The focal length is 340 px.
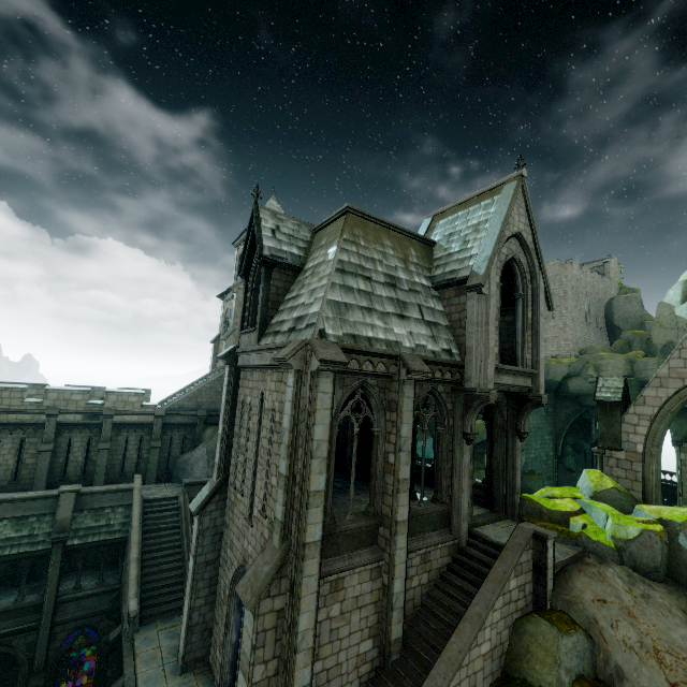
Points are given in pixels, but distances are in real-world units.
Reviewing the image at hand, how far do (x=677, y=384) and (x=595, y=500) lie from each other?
610 cm

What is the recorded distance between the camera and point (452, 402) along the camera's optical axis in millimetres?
13531

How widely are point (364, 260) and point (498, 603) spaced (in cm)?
1191

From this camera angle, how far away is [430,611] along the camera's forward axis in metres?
11.3

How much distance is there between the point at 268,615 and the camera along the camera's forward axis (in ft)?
28.7

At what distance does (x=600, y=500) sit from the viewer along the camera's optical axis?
48.8 feet

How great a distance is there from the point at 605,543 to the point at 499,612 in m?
5.10

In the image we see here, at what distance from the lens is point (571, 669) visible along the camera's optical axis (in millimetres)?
9352

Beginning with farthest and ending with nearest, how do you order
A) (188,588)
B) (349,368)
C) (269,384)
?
(188,588), (269,384), (349,368)

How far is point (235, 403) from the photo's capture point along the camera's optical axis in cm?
1514

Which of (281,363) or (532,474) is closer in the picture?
(281,363)

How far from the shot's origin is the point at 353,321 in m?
11.1

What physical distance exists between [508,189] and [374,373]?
34.4 feet

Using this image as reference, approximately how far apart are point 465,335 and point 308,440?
7761 mm

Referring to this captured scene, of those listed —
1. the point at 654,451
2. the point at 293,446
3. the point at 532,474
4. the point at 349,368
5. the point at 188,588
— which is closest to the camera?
the point at 293,446

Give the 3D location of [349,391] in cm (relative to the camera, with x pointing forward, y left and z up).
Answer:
(1081, -19, -150)

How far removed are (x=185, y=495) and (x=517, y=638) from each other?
19.1 metres

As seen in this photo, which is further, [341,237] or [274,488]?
[341,237]

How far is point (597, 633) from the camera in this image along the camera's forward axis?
10.0 m

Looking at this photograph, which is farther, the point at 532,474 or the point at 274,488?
the point at 532,474

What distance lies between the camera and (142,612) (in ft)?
53.2

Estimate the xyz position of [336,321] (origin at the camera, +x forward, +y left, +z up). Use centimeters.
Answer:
(1071, 22, 69)

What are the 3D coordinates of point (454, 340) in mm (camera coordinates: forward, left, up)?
(13969, -4518, 109)
